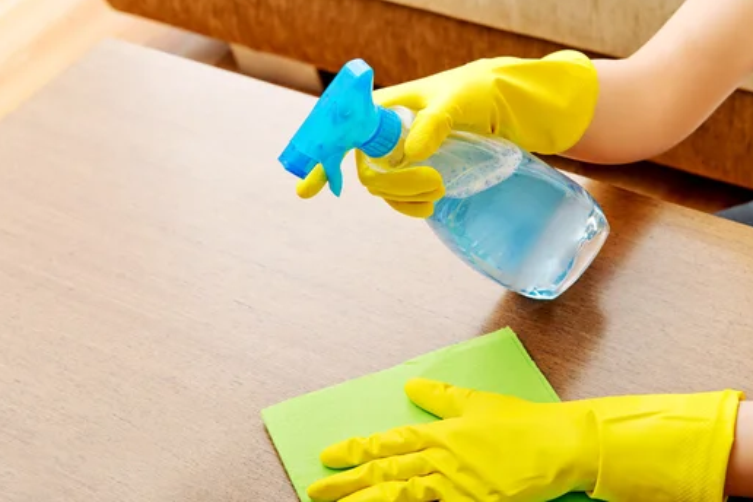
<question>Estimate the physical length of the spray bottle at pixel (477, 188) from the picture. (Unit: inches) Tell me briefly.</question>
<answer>My estimate is 9.4 inches.</answer>
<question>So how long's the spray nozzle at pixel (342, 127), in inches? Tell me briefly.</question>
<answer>Probably 3.5 inches.</answer>
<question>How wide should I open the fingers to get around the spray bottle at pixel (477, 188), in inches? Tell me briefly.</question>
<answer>Probably around 3.4 inches.</answer>
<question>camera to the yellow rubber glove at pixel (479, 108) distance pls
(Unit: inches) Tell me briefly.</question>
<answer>Depth: 43.2 inches.</answer>
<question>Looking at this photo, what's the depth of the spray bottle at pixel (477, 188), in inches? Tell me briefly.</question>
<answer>I'd estimate 42.6 inches.</answer>
